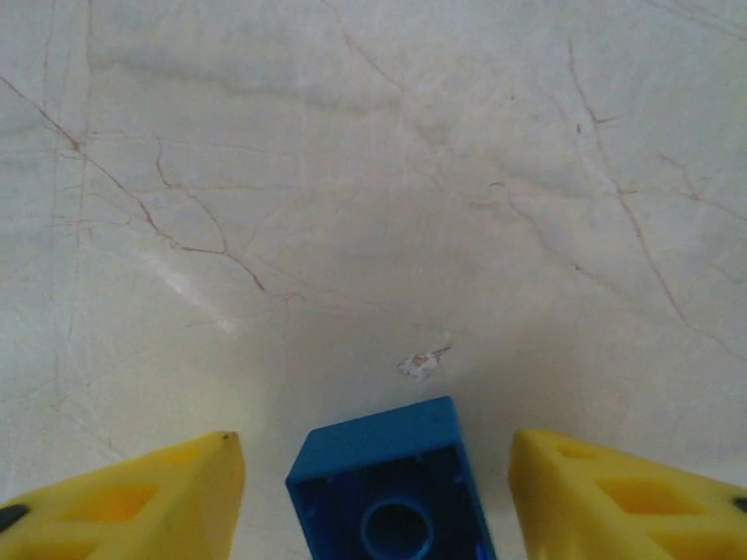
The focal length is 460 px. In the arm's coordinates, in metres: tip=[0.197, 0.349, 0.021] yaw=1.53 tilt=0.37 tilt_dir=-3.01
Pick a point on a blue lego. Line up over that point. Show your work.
Blue lego: at (391, 490)
Where the gripper would land: (375, 454)
Offset right in the picture ≈ 0.004 m
Offset up in the picture ≈ -0.002 m
Picture right, in the arm's axes = (cos(yaw), sin(yaw)) = (cos(1.53), sin(1.53)) = (0.041, 0.999)
Picture up, in the arm's axes = (-sin(yaw), cos(yaw)) = (-0.999, 0.041)
Move = offset right × picture right + offset up × picture up = 0.004 × (0.041, 0.999) + (-0.002) × (-0.999, 0.041) = (0.002, 0.004) m
New position = tip + move = (0.197, 0.349) + (0.002, 0.004) = (0.199, 0.353) m
Length of the move = √(0.002² + 0.004²) = 0.004 m
Lined up before moving (within 0.02 m)? 0.004 < 0.02, so yes
